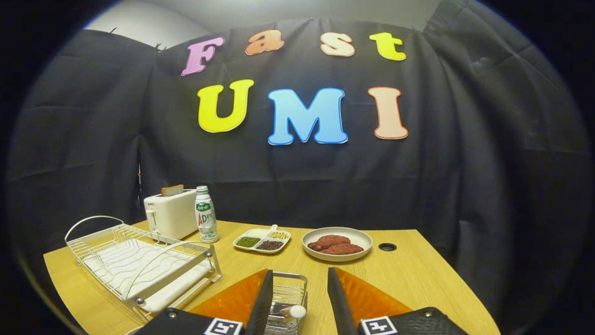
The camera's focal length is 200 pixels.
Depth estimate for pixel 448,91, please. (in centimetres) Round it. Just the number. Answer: 72
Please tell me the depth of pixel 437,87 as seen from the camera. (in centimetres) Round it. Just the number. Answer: 75
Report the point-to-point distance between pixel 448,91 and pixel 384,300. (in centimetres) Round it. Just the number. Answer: 110
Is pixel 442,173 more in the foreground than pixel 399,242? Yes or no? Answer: No.
